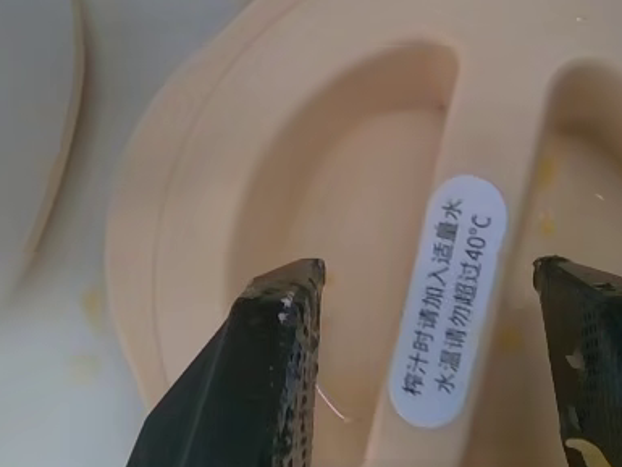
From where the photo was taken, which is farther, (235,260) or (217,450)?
(235,260)

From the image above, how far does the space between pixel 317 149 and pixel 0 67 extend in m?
0.07

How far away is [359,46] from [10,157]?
0.09m

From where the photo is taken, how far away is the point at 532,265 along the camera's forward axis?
0.11m

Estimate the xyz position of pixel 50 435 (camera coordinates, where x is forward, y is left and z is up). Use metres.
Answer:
(0.157, 0.061, -0.048)

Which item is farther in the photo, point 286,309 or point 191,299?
point 191,299

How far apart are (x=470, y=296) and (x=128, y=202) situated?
0.07 m

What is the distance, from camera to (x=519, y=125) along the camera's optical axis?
10.0cm

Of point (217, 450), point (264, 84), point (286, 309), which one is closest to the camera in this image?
point (217, 450)

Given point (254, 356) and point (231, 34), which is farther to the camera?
point (231, 34)

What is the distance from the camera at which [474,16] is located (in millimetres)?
106

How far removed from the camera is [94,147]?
158mm

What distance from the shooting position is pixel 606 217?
110mm

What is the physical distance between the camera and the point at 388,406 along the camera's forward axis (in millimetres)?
100

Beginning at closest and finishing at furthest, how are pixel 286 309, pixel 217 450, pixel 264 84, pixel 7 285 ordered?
pixel 217 450 < pixel 286 309 < pixel 264 84 < pixel 7 285

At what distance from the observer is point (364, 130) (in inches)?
5.03

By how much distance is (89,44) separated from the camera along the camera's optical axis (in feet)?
0.52

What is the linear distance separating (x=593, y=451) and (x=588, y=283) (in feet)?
0.08

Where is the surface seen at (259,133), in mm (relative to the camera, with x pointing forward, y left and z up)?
(120, 9, 19)

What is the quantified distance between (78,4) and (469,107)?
106 mm

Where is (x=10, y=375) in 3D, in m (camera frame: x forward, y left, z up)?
(0.162, 0.073, -0.035)

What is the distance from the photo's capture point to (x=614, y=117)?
103 mm
